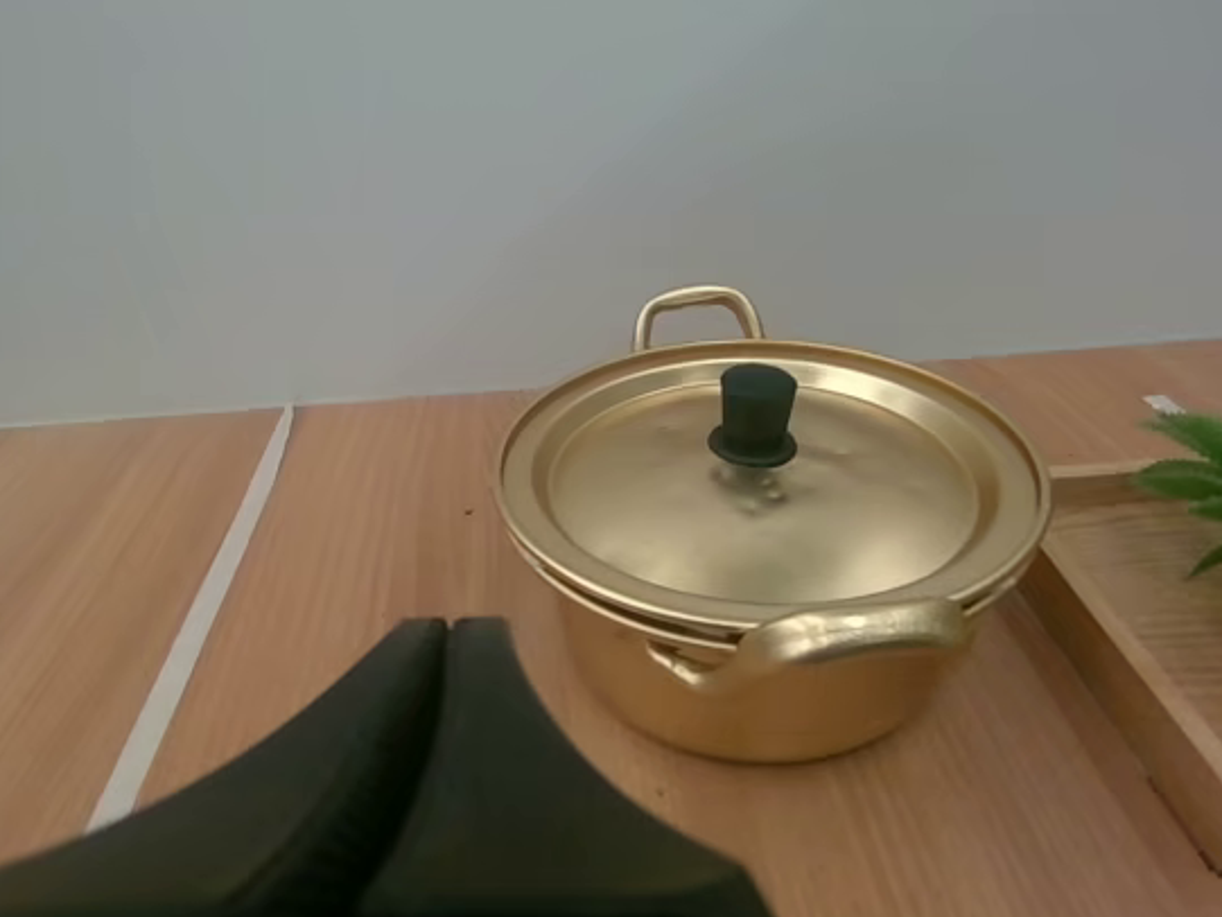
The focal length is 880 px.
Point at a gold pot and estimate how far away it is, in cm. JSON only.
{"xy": [775, 529], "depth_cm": 25.4}
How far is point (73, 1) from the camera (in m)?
0.391
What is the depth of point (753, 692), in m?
0.237
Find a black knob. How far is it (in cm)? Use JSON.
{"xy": [755, 439], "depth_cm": 27.7}
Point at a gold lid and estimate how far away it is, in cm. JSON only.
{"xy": [911, 495], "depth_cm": 26.8}
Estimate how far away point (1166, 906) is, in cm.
22.7
